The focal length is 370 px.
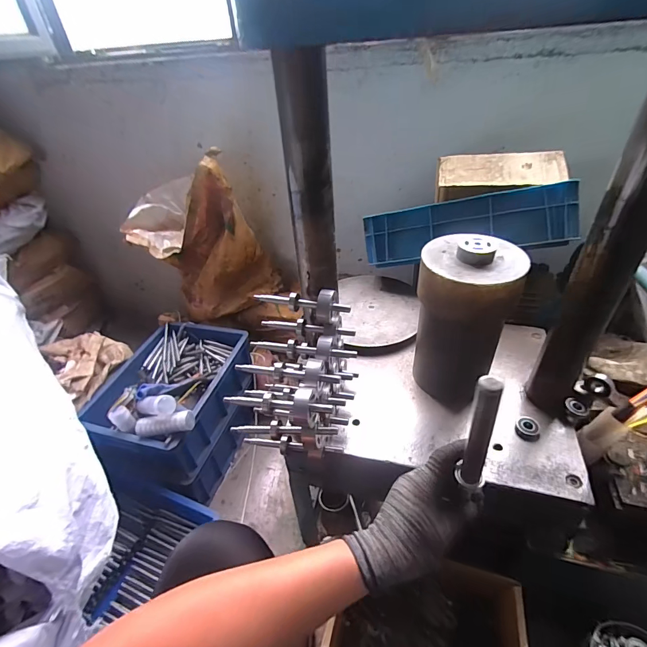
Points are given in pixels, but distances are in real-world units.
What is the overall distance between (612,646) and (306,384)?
0.640m

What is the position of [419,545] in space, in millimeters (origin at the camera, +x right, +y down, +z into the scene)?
(97, 226, 376)

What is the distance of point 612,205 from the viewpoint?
17.26 inches

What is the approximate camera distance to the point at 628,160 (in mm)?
408

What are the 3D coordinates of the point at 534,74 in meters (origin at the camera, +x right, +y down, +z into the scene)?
(0.488, -0.575, 0.853)

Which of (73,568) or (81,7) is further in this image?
(81,7)

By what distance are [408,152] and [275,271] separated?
564 mm

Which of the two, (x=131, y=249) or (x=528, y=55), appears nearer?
(x=528, y=55)

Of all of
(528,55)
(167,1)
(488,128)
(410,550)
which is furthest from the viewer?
(167,1)

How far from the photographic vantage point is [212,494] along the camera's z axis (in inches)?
40.01

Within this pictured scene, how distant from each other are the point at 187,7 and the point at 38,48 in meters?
0.664

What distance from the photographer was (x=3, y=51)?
1084 millimetres

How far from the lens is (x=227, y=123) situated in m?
1.117

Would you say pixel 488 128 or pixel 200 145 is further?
pixel 200 145

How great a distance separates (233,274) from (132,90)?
605 millimetres

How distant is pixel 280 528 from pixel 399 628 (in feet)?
1.142

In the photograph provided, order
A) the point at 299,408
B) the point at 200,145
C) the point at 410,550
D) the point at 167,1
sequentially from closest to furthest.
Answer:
1. the point at 410,550
2. the point at 299,408
3. the point at 200,145
4. the point at 167,1

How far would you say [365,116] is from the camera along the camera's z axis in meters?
1.004

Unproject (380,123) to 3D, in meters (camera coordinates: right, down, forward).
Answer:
(0.156, -0.547, 1.007)

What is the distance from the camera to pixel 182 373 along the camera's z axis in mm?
1092

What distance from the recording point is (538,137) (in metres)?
0.920

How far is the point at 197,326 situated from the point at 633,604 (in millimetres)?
1200

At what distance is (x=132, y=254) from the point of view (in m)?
1.630
